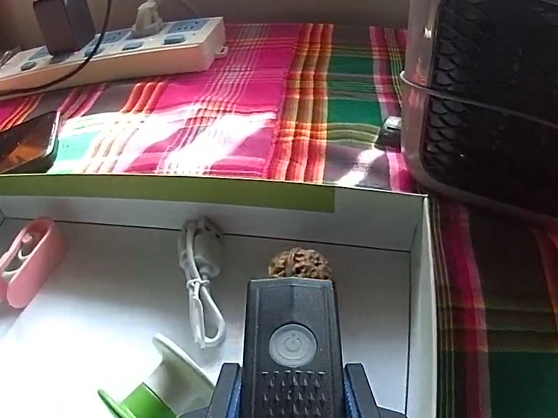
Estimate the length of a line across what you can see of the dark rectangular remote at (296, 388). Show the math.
Actual size: about 2.6 cm
Opposite edges: (242, 388), (343, 388)
Apparent size = 343 - 242 = 101 px
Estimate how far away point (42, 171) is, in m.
0.254
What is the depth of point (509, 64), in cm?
14.4
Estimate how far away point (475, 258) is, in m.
0.190
